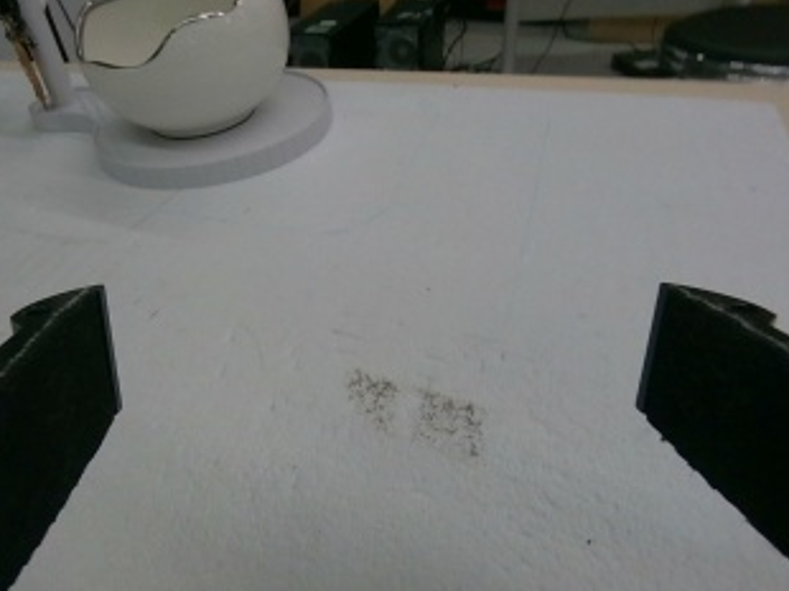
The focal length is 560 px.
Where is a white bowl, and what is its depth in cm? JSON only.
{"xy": [181, 36], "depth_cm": 29.7}
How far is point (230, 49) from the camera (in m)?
0.311
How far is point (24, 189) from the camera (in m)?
0.364
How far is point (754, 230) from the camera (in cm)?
24.6
